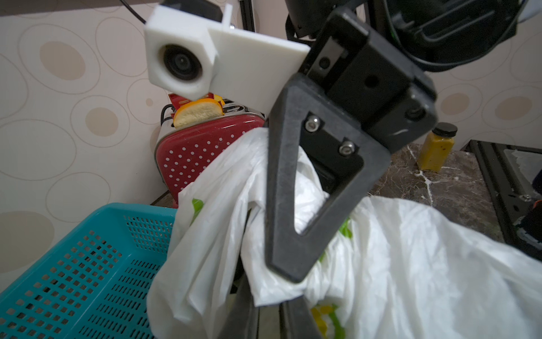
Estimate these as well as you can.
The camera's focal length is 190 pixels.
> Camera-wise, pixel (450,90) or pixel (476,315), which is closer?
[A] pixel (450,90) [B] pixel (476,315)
B
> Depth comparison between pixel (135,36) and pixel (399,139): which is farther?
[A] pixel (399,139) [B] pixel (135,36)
B
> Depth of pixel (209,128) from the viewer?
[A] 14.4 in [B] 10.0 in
A
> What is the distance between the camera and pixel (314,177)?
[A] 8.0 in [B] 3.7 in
B
